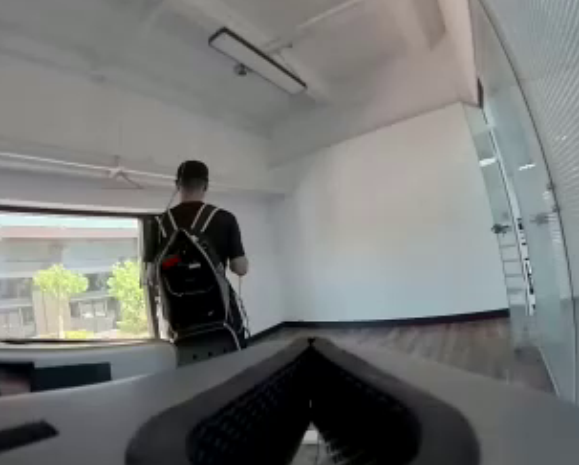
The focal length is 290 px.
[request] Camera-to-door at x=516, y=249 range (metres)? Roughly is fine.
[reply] 2.2 m
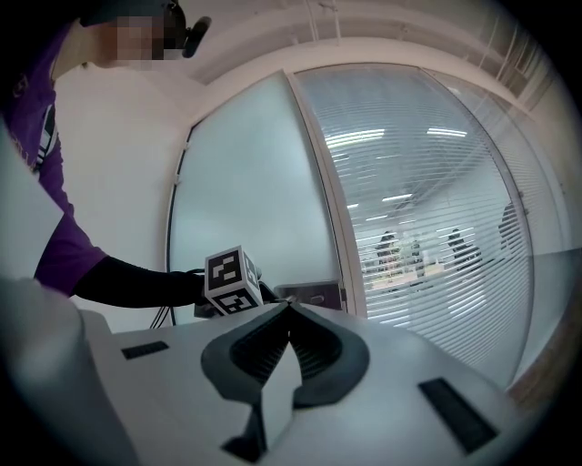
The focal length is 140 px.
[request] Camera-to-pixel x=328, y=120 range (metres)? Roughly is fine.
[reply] 0.5 m
